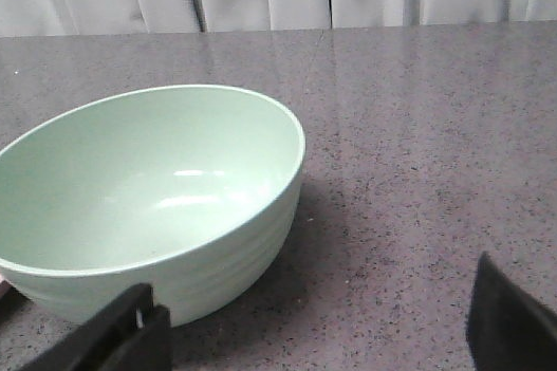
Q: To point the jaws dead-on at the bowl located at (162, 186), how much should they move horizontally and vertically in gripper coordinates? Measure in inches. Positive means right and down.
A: (-4.6, 3.2)
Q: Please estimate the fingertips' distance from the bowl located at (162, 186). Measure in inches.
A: 12.3
